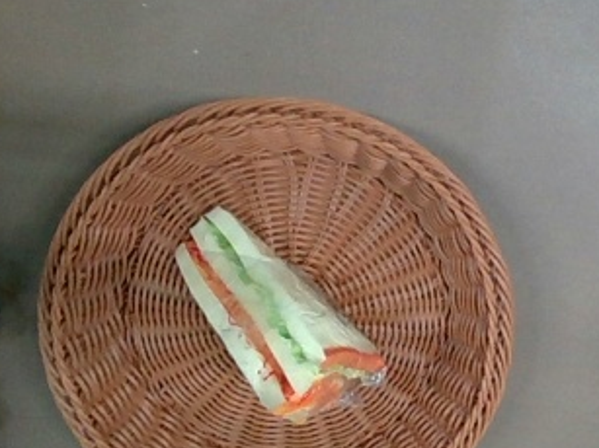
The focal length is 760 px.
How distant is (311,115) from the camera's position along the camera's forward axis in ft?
1.489

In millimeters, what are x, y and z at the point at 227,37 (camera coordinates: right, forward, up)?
(-45, 500, 120)

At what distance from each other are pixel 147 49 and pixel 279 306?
19.5 centimetres

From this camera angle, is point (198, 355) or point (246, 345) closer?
point (246, 345)

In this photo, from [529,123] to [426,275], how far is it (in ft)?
0.408

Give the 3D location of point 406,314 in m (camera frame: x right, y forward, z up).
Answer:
(0.074, 0.511, -0.062)

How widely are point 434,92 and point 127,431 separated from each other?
30.1 centimetres

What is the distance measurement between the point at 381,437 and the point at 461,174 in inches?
7.58

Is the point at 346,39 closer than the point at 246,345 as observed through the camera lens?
No

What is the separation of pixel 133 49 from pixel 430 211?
217 millimetres

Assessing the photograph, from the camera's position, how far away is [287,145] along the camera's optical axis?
49.1 cm

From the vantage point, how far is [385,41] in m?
0.491

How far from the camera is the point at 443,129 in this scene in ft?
1.639

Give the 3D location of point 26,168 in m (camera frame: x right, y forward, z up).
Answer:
(-0.177, 0.527, 0.037)

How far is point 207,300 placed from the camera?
465 mm

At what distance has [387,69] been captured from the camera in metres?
0.495

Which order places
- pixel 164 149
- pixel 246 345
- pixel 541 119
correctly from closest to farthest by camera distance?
1. pixel 246 345
2. pixel 164 149
3. pixel 541 119

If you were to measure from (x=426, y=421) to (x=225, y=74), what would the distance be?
0.269 meters

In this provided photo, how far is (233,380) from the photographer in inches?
20.89

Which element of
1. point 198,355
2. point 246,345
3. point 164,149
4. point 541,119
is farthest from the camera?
point 198,355

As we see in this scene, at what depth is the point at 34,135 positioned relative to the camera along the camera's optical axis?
52.3 cm

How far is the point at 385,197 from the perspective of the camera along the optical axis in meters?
0.498

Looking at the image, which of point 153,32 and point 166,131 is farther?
point 153,32
